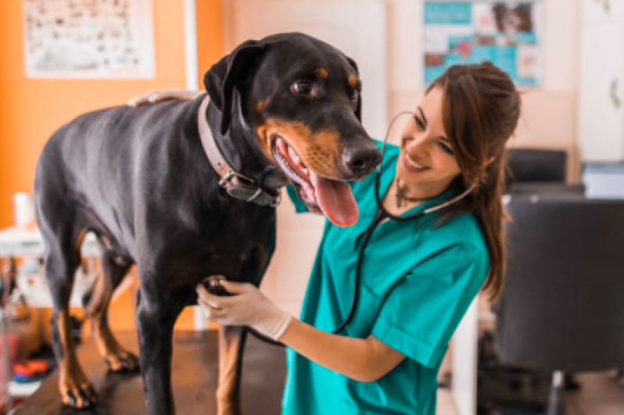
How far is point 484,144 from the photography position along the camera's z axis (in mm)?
1047

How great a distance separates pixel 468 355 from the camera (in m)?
2.50

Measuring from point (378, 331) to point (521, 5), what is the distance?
3702 millimetres

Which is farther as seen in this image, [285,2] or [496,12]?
[496,12]

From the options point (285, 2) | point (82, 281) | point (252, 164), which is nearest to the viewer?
point (252, 164)

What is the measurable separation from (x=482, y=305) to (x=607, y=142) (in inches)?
78.2

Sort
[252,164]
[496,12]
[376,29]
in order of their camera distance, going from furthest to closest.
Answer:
[496,12], [376,29], [252,164]

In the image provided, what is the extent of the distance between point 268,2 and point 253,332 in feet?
2.54

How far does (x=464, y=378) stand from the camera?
102 inches

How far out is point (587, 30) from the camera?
153 inches

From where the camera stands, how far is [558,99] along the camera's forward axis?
4090 mm

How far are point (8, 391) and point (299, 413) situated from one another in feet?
5.44

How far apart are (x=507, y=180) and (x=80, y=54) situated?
117 inches

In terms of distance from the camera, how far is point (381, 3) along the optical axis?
147 inches

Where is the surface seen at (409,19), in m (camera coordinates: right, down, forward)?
(0.71, -1.37, 3.92)

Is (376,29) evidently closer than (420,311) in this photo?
No

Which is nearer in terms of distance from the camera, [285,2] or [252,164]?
[252,164]

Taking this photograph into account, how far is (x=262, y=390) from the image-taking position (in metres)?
1.21

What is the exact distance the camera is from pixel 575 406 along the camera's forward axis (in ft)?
8.68

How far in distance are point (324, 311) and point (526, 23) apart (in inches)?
142

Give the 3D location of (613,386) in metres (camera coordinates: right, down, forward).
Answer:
(1.61, 0.95, 2.87)

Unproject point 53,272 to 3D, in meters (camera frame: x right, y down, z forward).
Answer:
(-0.54, 0.13, 1.11)

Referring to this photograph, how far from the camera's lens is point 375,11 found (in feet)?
7.10
